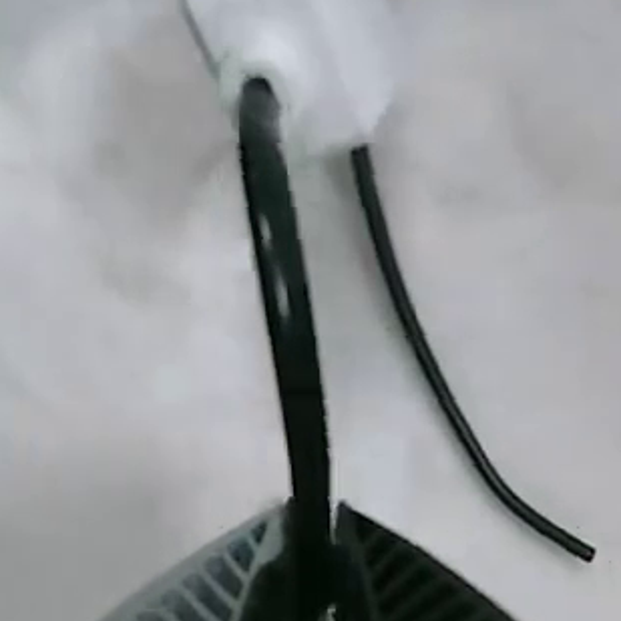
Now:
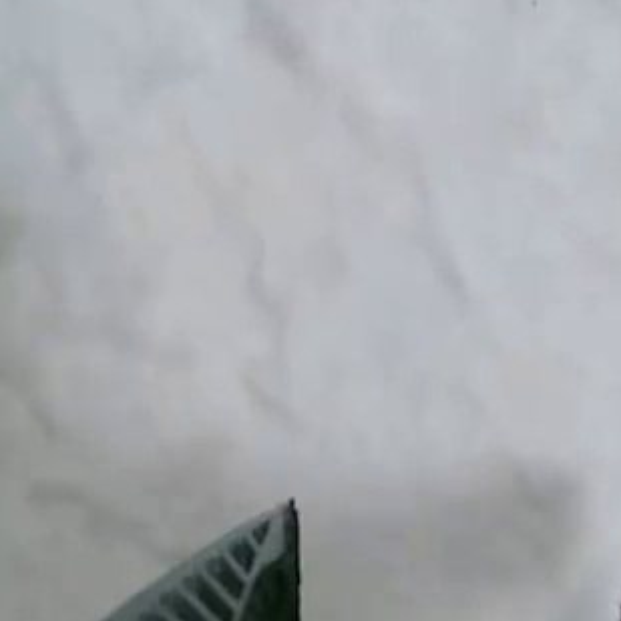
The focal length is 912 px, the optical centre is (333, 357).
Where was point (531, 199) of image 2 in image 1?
[51, 315]
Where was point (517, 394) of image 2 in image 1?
[107, 440]
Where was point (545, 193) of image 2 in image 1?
[57, 308]
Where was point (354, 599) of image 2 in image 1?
[78, 612]
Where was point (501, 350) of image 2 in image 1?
[83, 417]
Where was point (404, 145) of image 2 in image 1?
out of view
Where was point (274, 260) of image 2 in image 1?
out of view
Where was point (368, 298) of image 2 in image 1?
out of view
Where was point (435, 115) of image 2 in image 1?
out of view
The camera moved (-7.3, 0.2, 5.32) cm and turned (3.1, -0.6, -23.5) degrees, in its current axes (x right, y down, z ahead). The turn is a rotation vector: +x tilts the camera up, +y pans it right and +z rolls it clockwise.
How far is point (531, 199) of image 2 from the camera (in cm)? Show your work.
Match in image 1: (51, 315)
Lens distortion: small
With the camera's turn undone = (51, 315) rotated by (-3.1, 0.6, 23.5) degrees = (92, 257)
Parallax in x = 92 − 531 = -439 px
Pixels from centre = 92 − 333 = -241 px
Depth = (focal length × move right − pixels from centre × move ahead) ÷ parallax = (912 × (-7.3) − (-241) × 5.32) ÷ (-439) = (-6657.6 − (-1282.12)) ÷ (-439) = -5375.48 ÷ (-439) = 12.2 cm
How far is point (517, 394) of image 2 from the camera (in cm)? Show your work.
Match in image 1: (107, 440)
Lens distortion: small
With the camera's turn undone = (107, 440) rotated by (-3.1, 0.6, 23.5) degrees = (92, 393)
Parallax in x = 92 − 517 = -425 px
Pixels from centre = 92 − 333 = -241 px
Depth = (focal length × move right − pixels from centre × move ahead) ÷ parallax = (912 × (-7.3) − (-241) × 5.32) ÷ (-425) = (-6657.6 − (-1282.12)) ÷ (-425) = -5375.48 ÷ (-425) = 12.6 cm
